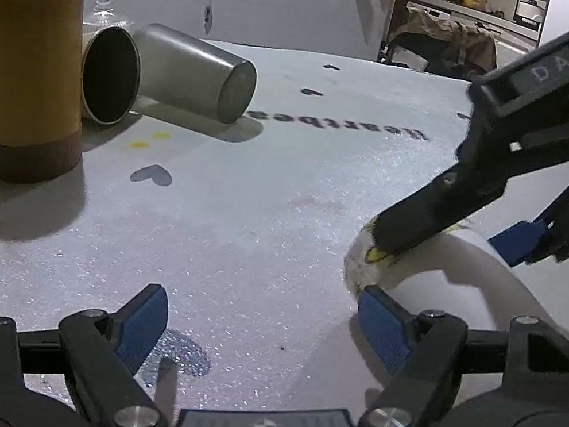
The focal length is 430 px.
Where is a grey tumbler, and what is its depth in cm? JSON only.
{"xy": [185, 73], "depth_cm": 36.2}
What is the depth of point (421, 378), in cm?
7.1
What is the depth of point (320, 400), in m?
0.157
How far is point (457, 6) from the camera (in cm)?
251.2
